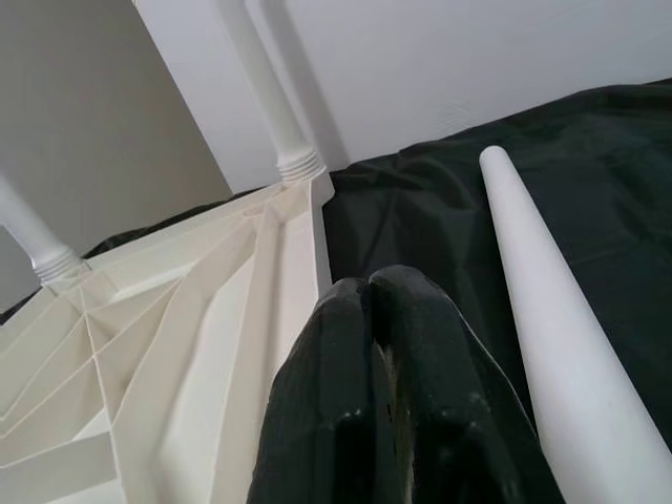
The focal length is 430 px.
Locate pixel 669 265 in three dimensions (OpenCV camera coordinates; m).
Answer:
(0.146, 0.009, 0.185)

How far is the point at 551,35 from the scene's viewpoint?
0.367m

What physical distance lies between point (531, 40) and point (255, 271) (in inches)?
12.41

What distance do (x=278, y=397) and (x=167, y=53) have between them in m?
0.542

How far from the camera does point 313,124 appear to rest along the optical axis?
19.17 inches

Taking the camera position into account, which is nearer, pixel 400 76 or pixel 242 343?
pixel 242 343

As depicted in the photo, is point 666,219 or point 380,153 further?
point 380,153

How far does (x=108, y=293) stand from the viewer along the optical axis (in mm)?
375

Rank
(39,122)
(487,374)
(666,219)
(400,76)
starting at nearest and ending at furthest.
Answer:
(487,374) → (666,219) → (400,76) → (39,122)

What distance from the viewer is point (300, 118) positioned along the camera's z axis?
0.489 metres

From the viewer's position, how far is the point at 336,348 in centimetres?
6.6

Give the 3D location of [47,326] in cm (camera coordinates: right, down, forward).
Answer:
(-24.3, 6.8, 35.3)

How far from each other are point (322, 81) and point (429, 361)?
44.5 centimetres

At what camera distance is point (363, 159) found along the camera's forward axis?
1.593 feet

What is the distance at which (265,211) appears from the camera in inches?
15.28

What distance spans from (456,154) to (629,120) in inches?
5.25

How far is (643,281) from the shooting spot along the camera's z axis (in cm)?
18.2

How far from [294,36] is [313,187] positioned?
18.9 cm

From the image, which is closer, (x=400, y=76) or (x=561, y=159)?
(x=561, y=159)

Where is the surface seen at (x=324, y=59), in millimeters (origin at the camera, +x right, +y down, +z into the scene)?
(-13, -199, 450)

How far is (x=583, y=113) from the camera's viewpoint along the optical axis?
364 mm

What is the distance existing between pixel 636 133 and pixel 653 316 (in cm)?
20.0

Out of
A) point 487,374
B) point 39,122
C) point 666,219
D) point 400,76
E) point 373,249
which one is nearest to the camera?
point 487,374
